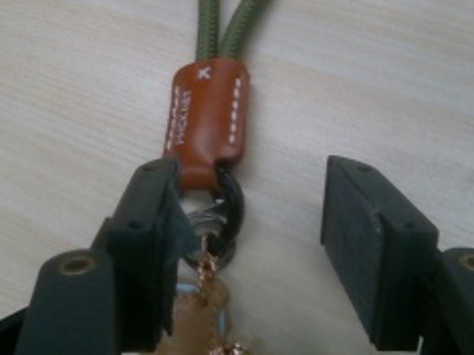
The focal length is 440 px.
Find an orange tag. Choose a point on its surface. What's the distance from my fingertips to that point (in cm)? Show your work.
Where the fingertips would meet: pixel (247, 186), depth ~ 11.2 cm
Orange tag: pixel (206, 128), depth ~ 13.0 cm
Ahead = object depth - fingertip depth = 13.0 - 11.2 = 1.8 cm
Right of the fingertips ~ -1.1 cm
Down from the fingertips ~ -1.6 cm
Total distance = sqrt(ahead**2 + right**2 + down**2) = sqrt(1.8**2 + (-1.1)**2 + (-1.6)**2) = 2.6 cm
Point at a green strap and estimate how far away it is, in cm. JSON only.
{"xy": [230, 45], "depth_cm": 14.3}
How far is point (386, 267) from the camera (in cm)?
7.1
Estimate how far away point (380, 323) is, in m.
0.07
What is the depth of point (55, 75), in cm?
15.9
